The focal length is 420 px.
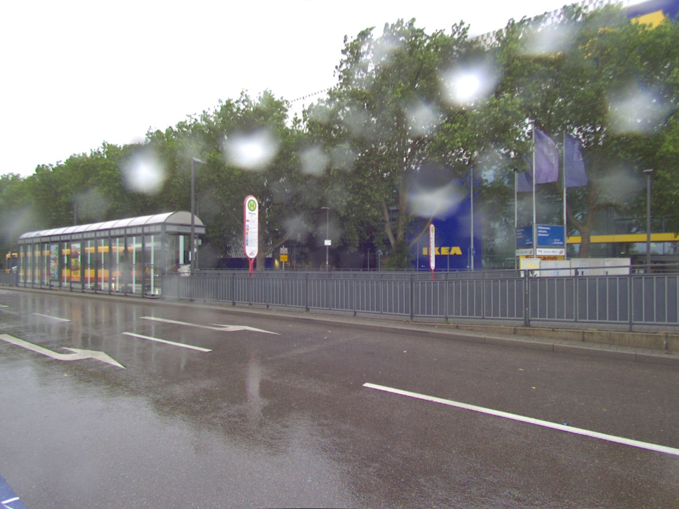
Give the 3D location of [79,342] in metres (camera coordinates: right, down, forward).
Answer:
(-11.80, 3.87, 18.47)

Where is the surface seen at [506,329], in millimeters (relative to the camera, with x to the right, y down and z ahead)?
(2869, 1260, 7502)

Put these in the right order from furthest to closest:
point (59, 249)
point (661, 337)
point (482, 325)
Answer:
point (59, 249) → point (482, 325) → point (661, 337)

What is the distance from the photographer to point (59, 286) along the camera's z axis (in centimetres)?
2019

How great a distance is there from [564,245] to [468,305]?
89.6ft

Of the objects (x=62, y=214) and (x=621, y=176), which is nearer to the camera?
(x=621, y=176)

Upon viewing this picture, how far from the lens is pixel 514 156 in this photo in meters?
28.0

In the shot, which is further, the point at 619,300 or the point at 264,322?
the point at 264,322

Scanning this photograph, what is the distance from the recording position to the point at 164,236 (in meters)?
14.6

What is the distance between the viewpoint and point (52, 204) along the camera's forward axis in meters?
59.5

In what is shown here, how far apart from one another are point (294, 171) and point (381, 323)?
33.5 m

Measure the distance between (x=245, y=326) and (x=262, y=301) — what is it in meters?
0.94

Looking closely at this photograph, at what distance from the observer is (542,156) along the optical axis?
3000 centimetres

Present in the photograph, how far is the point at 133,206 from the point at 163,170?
711 inches

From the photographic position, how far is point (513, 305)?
24.7 ft

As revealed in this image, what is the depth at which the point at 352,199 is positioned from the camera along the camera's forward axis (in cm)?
3152

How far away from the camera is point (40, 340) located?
25.5 feet

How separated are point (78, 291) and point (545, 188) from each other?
3404cm

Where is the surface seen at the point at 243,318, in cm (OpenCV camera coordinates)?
(-246, 161, 1071)

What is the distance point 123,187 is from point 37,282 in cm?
3172

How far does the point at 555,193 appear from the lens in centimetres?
3761

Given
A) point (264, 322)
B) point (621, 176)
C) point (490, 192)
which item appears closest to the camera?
point (264, 322)

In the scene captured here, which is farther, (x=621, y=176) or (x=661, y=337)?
(x=621, y=176)
